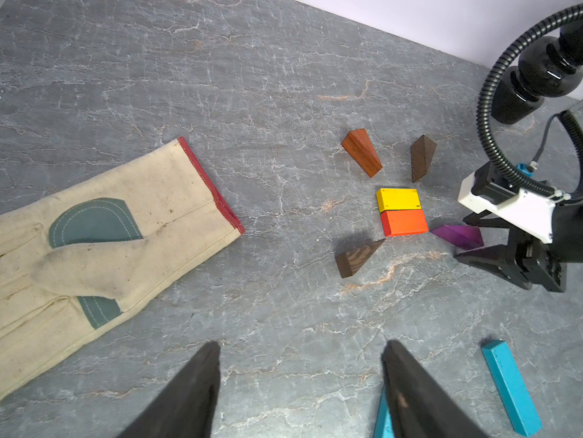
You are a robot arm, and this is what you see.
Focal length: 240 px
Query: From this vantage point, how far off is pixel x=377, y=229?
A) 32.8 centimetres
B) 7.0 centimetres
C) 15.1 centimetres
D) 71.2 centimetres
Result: A
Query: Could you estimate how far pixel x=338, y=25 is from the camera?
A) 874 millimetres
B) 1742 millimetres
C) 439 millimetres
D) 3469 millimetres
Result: C
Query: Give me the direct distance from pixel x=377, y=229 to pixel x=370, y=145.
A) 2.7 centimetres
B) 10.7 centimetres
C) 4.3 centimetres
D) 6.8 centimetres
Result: B
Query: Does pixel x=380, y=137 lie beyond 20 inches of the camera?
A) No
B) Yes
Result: A
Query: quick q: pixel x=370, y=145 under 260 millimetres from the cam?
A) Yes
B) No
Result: B
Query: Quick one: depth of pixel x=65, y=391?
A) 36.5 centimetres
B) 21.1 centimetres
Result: B
